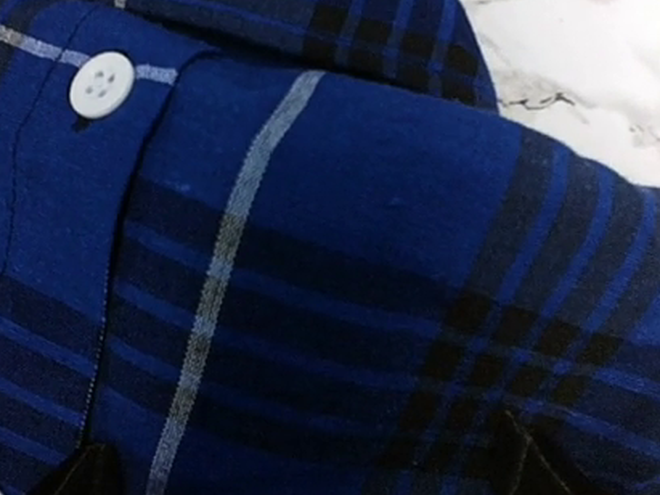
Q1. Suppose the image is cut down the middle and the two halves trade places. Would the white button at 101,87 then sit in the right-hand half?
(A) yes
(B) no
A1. (A) yes

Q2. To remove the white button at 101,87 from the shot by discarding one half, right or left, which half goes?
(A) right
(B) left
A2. (B) left

